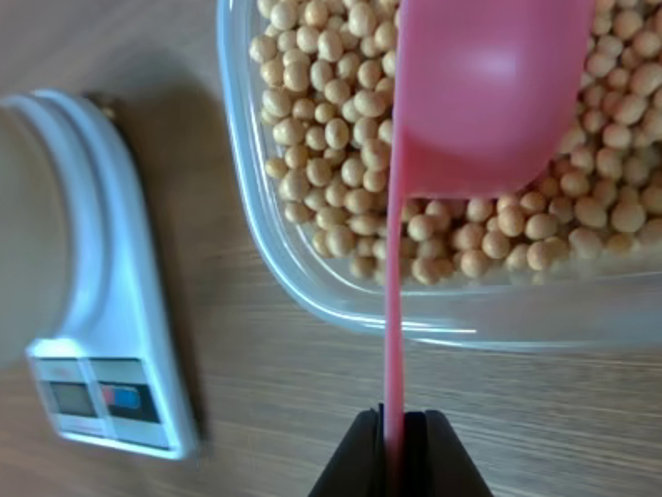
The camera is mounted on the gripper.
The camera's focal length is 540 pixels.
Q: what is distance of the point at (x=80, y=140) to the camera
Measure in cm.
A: 30.1 cm.
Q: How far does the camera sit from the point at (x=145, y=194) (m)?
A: 0.318 m.
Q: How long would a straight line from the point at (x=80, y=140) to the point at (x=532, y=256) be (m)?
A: 0.260 m.
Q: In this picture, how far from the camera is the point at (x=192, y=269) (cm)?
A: 29.8 cm.
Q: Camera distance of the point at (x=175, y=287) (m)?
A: 0.311 m.
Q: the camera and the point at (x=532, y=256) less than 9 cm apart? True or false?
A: False.
